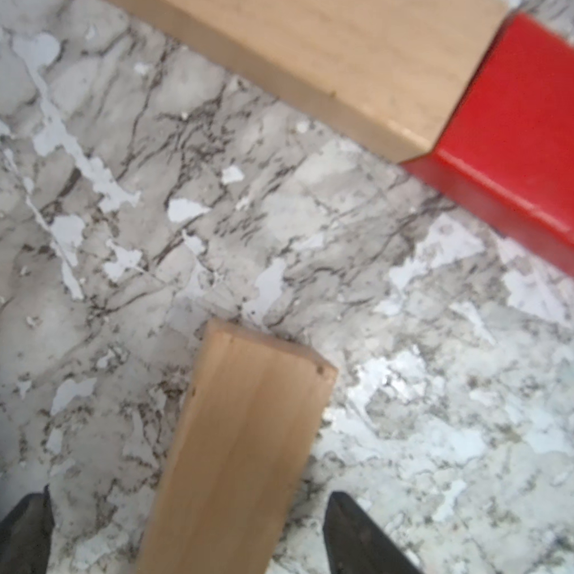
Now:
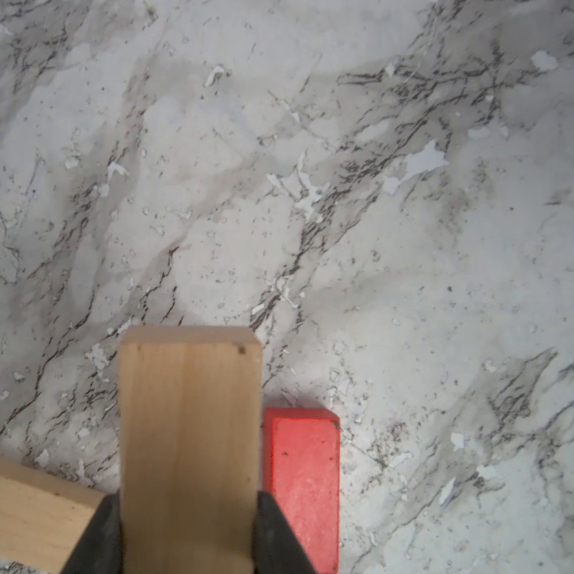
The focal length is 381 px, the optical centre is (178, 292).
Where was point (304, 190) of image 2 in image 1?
out of view
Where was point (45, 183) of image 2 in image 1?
out of view
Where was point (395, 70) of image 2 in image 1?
out of view
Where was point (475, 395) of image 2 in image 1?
out of view
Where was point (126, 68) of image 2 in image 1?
out of view
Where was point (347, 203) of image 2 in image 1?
out of view
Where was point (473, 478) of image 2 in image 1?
out of view
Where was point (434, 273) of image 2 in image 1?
out of view
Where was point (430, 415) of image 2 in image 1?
out of view
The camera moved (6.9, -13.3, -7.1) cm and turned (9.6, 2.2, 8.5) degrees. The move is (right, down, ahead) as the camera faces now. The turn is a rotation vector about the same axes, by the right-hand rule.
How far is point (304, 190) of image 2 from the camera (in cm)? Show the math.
In image 1: out of view, so can't triangulate
Depth ≈ 17.5 cm
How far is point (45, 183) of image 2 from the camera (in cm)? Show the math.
In image 1: out of view, so can't triangulate
Depth ≈ 17.2 cm
